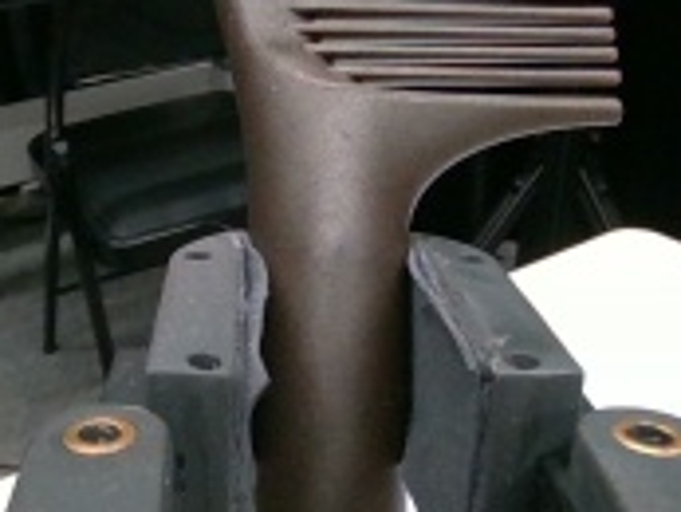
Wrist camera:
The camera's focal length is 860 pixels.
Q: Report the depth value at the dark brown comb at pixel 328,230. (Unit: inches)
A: 3.9 inches
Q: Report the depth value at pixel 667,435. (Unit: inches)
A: 3.0 inches
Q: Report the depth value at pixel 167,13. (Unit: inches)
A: 37.6 inches
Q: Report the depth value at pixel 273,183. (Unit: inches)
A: 4.0 inches
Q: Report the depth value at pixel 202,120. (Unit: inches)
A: 52.2 inches
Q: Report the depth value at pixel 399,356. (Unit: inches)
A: 4.0 inches
